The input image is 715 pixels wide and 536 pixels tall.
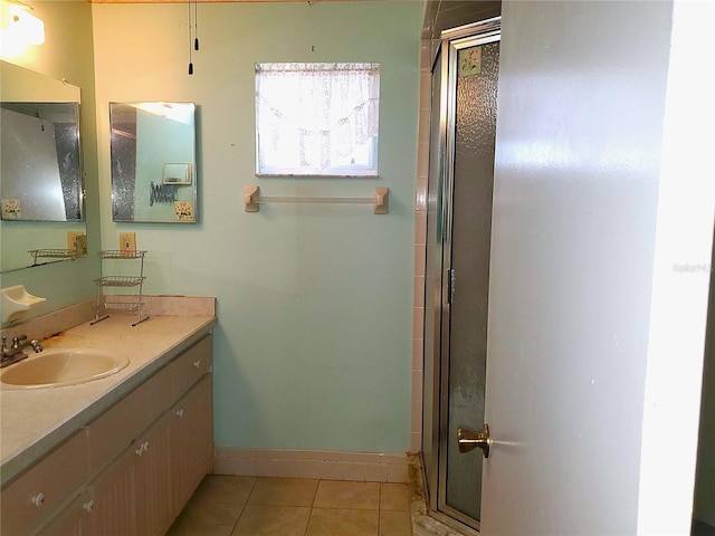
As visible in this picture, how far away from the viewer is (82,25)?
249cm

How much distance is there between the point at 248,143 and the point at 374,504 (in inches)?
71.9

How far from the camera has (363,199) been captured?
262 cm

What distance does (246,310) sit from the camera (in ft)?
8.95

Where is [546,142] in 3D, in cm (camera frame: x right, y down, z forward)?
(23, -15, 65)

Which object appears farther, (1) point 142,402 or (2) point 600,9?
(1) point 142,402

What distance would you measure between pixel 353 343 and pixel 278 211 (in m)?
0.75

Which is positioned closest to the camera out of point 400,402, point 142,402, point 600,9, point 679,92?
point 679,92

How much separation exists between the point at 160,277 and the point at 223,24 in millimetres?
1261

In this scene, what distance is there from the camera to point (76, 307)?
8.08 ft

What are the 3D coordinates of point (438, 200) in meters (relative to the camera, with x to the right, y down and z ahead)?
(0.33, -0.28, 2.25)

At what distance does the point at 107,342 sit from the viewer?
86.1 inches

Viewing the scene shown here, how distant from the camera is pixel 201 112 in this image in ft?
8.59

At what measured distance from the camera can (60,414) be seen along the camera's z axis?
146cm

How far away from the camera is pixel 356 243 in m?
2.66

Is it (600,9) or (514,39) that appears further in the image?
(514,39)

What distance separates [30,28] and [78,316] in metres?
1.20

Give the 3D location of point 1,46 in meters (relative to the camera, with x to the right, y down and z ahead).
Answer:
(-1.28, -0.80, 1.96)

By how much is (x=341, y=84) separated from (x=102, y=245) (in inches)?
55.5

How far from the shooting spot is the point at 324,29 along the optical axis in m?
2.56

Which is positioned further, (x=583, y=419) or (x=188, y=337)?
(x=188, y=337)

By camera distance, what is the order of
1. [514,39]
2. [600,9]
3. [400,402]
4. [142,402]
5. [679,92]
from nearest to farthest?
[679,92] < [600,9] < [514,39] < [142,402] < [400,402]

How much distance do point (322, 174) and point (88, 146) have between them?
43.3 inches
